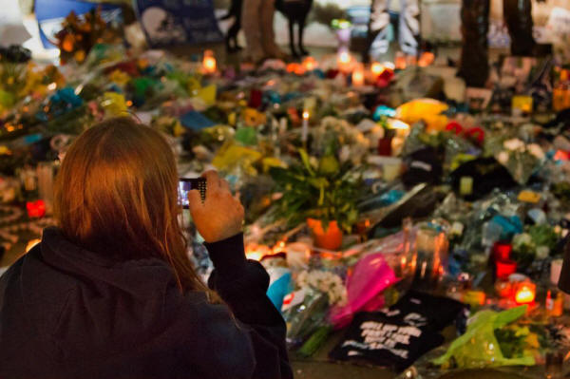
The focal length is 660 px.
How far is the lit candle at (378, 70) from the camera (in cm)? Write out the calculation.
Edges: (377, 62), (377, 77)
Physical span ≈ 17.7 cm
Span in pixels = 77 − 62 = 15 px
Depth = focal length × physical span ÷ span in pixels = 660 × 17.7 ÷ 15 = 778.8 cm
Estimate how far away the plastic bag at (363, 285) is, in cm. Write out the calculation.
Edges: (329, 320), (393, 268)
Physical span ≈ 35.8 cm
Span in pixels = √((393 − 329)² + (320 − 268)²) = 82 px
Depth = focal length × physical span ÷ span in pixels = 660 × 35.8 ÷ 82 = 288.1 cm
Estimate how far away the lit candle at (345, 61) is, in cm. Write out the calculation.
Edges: (344, 51), (344, 72)
Physical span ≈ 27.0 cm
Span in pixels = 72 − 51 = 21 px
Depth = focal length × physical span ÷ span in pixels = 660 × 27.0 ÷ 21 = 848.6 cm
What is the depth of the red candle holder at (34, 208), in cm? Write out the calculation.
Edges: (26, 208), (46, 208)
Physical span ≈ 12.5 cm
Span in pixels = 46 − 26 = 20 px
Depth = focal length × physical span ÷ span in pixels = 660 × 12.5 ÷ 20 = 412.5 cm
